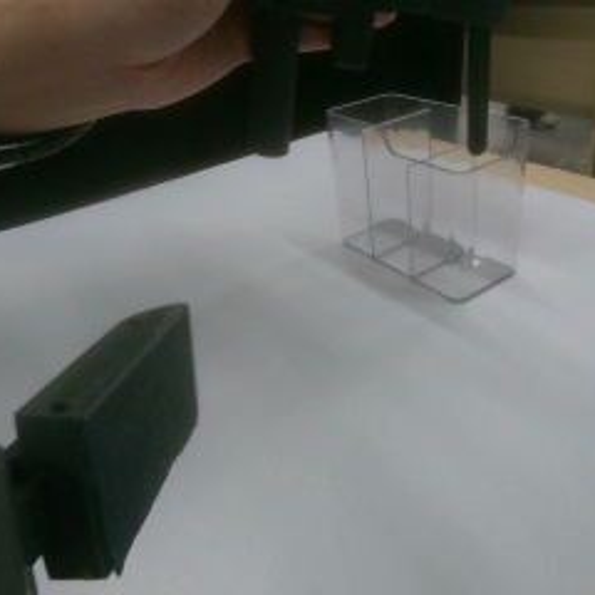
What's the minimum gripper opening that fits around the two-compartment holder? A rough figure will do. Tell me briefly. I'd say 5 inches.
